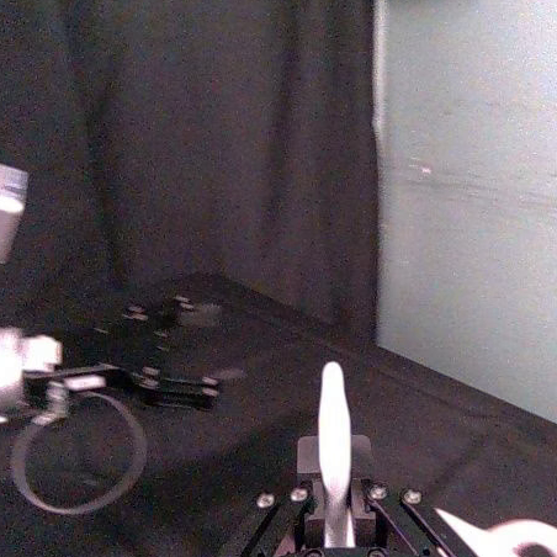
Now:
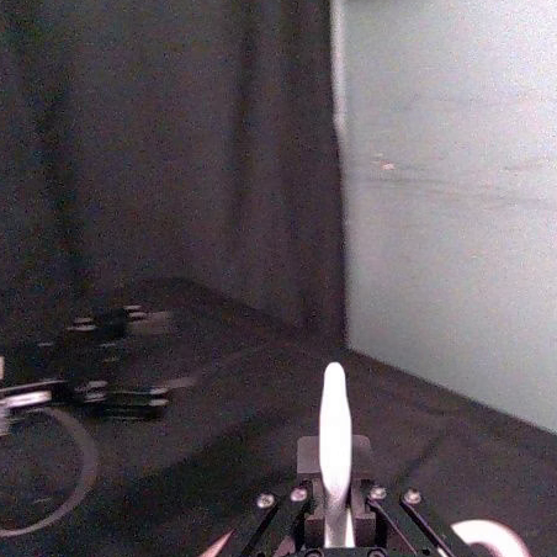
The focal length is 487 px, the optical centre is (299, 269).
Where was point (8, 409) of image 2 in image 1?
[66, 392]
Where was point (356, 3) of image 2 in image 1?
[398, 8]
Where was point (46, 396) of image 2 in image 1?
[101, 381]
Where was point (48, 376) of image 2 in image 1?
[104, 362]
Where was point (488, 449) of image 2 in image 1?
[533, 453]
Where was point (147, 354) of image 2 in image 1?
[186, 346]
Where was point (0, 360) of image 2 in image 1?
[59, 343]
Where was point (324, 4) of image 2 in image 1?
[367, 8]
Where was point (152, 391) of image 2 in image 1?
[203, 381]
